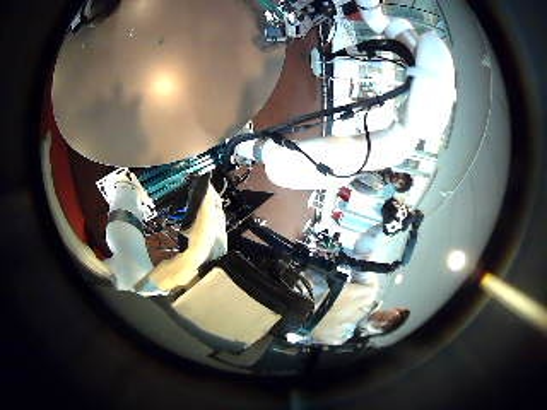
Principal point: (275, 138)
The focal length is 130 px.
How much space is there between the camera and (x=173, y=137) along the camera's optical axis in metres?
0.261

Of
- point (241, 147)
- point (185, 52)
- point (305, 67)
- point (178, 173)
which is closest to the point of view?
point (185, 52)

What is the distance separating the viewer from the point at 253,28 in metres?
0.364

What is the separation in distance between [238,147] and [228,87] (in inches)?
8.31

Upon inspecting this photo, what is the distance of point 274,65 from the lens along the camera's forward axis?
0.477 metres

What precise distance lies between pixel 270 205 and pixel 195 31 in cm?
224.5

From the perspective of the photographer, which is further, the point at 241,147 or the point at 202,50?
the point at 241,147

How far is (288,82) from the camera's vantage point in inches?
70.77

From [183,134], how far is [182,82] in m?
0.126

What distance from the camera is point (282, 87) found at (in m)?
1.727

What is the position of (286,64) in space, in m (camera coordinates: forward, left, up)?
(1.698, -0.153, 1.076)

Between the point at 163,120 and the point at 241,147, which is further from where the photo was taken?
the point at 241,147

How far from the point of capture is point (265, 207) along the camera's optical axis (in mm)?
1894

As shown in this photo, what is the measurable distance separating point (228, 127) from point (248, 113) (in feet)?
0.290

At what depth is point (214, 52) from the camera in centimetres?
29.2

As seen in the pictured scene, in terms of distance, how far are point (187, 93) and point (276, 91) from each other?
1.472m

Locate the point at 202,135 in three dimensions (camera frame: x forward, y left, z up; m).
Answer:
(0.321, 0.198, 0.008)

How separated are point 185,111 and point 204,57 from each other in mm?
152

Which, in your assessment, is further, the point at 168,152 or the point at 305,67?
the point at 305,67

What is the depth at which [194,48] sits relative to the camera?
0.814 feet

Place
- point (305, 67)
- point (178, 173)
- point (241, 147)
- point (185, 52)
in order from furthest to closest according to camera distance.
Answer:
point (305, 67) → point (241, 147) → point (178, 173) → point (185, 52)

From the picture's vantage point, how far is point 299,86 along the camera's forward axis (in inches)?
81.61

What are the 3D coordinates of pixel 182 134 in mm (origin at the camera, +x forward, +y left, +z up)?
(277, 232, 12)
